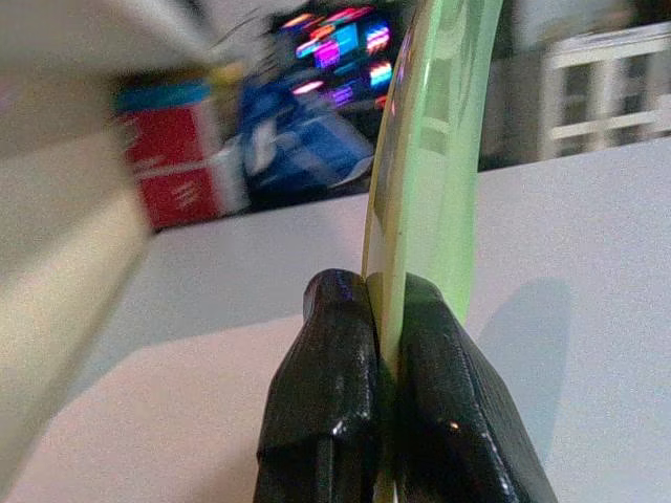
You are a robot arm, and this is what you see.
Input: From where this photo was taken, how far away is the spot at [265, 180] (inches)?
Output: 32.4 inches.
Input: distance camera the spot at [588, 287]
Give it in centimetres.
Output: 36.6 centimetres.
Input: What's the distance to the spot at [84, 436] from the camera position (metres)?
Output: 0.296 metres.
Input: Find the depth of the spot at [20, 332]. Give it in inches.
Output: 14.6 inches.
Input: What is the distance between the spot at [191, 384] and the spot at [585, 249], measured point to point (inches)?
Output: 15.5 inches.
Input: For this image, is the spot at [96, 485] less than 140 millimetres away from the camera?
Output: No.
